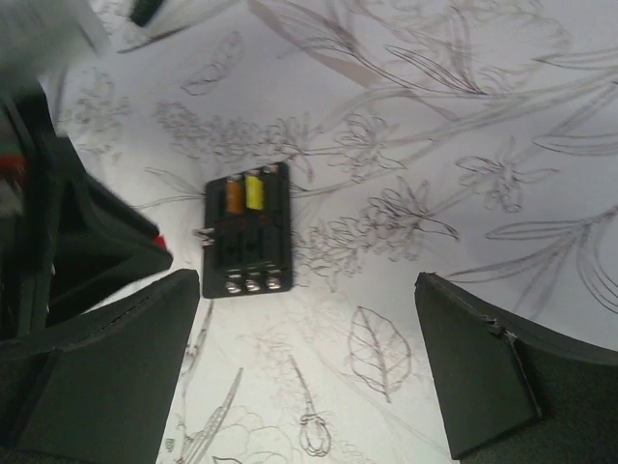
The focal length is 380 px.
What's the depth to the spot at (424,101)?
Looks like 8.7 inches.
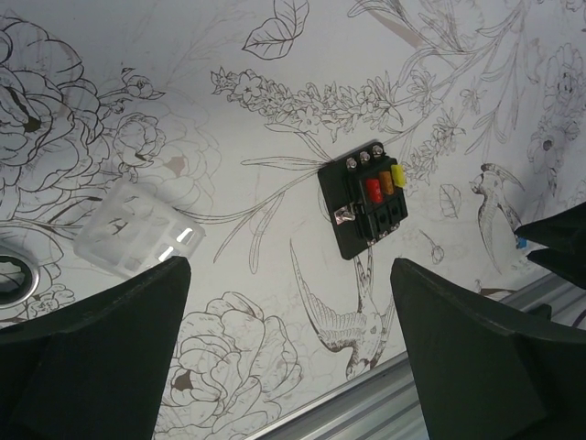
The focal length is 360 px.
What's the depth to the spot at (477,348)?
Looks like 3.2 inches.
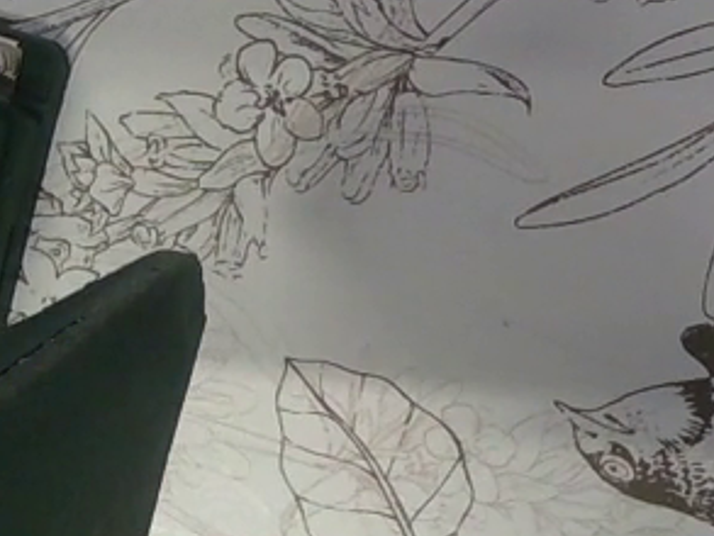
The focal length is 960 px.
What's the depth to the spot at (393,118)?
Looks like 6.7 inches.
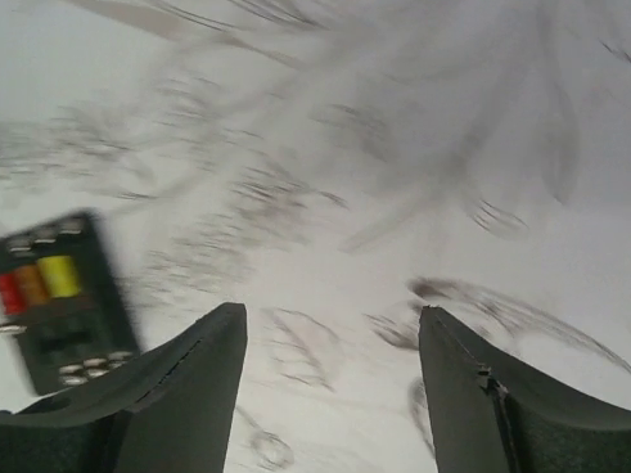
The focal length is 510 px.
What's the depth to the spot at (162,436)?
Looks like 3.2 inches.
